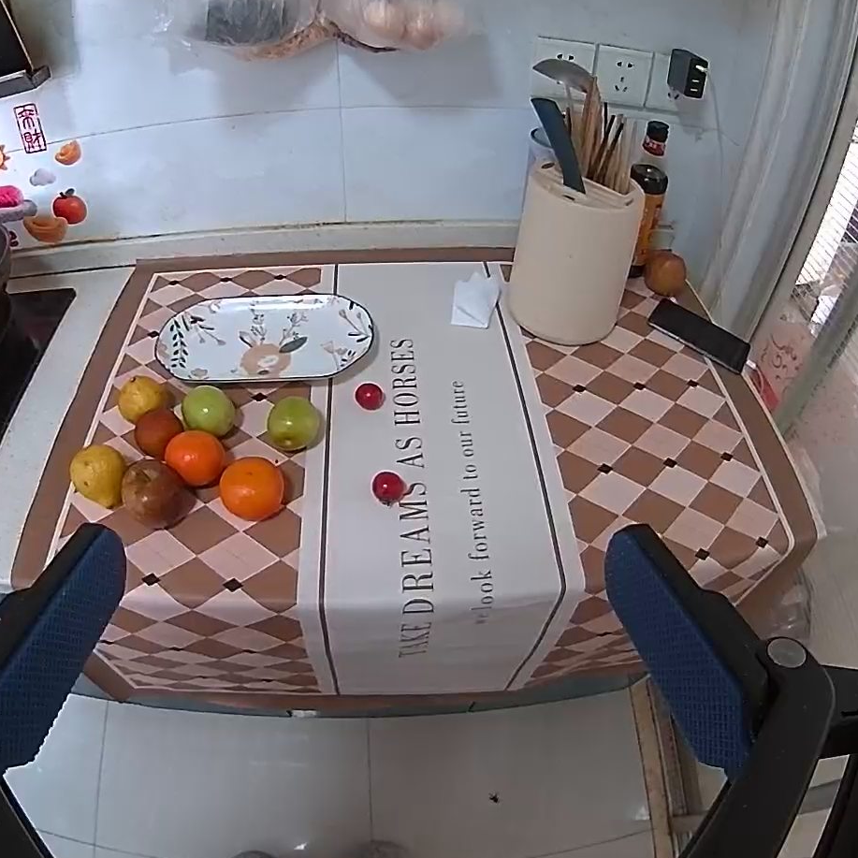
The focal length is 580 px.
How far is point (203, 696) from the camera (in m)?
0.695
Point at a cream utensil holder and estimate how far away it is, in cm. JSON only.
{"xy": [574, 260], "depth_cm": 65.0}
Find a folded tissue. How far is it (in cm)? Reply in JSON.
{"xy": [477, 300], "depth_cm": 77.6}
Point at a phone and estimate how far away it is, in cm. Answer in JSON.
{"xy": [697, 336], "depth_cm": 73.0}
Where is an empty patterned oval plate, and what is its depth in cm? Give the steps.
Position in the image: (267, 336)
Opposite edges: (157, 341), (376, 334)
Span in the image = sqrt((376 - 157)^2 + (341 - 334)^2) = 219 px
True span: about 28.6 cm
Depth = focal length * true span / span in the image = 580 * 28.6 / 219 = 75.7 cm
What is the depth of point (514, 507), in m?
0.565
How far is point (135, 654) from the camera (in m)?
0.581
